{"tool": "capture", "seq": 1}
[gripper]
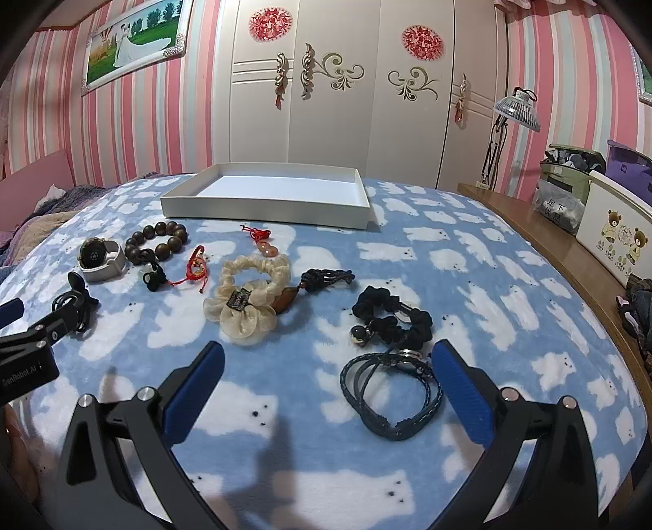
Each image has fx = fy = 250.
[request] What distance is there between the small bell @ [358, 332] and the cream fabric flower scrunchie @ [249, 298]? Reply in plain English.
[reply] The distance is about 8.9 cm.
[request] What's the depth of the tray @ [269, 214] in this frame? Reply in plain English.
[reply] I'd say 34.4 cm.
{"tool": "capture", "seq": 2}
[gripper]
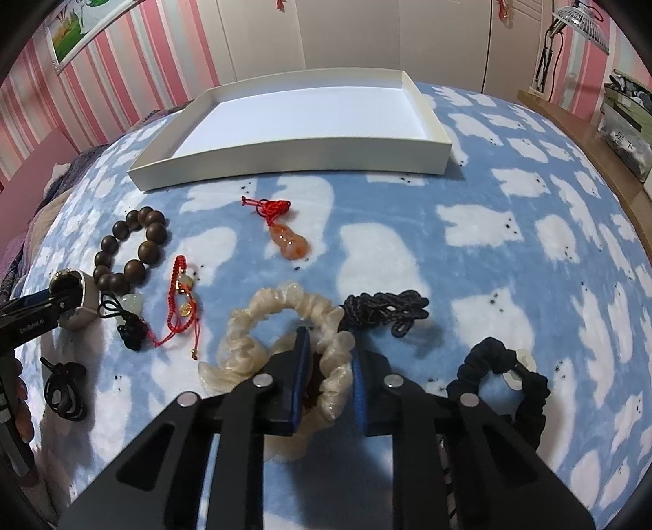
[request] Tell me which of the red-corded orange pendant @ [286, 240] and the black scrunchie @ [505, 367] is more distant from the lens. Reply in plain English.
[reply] The red-corded orange pendant is more distant.
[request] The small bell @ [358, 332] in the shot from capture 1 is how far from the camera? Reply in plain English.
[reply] 18.2 cm from the camera.
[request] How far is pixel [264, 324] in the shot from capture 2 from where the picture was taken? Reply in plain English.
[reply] Roughly 13.9 cm.
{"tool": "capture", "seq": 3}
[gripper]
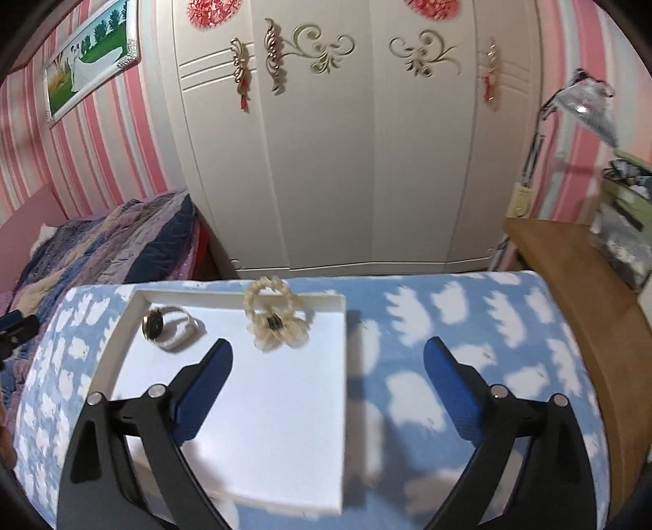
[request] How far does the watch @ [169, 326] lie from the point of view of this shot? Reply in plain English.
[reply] Looks like 30.7 cm.
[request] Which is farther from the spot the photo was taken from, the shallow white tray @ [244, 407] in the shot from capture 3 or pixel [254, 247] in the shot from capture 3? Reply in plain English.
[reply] It would be pixel [254, 247] in the shot from capture 3.
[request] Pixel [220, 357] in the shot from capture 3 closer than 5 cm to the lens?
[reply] Nope.
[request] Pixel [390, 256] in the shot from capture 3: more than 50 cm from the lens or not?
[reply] Yep.
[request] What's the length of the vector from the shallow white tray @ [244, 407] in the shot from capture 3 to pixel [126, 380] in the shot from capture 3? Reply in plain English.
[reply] It's about 18.7 cm.
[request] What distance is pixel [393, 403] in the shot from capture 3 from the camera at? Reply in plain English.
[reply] 22.7 cm or so.
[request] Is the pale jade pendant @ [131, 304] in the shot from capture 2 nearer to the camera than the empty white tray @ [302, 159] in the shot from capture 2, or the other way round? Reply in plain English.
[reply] the pale jade pendant
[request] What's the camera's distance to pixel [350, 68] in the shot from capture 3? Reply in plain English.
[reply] That's 65.4 cm.
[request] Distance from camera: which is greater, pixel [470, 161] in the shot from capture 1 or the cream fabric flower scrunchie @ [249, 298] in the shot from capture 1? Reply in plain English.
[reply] Farther: pixel [470, 161] in the shot from capture 1
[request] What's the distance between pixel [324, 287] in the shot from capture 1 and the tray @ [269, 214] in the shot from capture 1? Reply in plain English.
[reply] Roughly 16.0 cm.
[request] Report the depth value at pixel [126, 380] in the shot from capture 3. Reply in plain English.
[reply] About 23.7 cm.
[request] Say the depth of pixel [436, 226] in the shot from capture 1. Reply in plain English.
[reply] 38.7 cm, roughly.
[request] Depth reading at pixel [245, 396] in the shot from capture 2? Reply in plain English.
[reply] Pixel [245, 396] in the shot from capture 2 sits about 6.9 cm away.
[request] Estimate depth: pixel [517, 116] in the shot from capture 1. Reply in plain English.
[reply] About 51.9 cm from the camera.
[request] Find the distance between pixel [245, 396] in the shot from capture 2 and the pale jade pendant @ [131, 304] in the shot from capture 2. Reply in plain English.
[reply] Straight line: 14.6 cm.
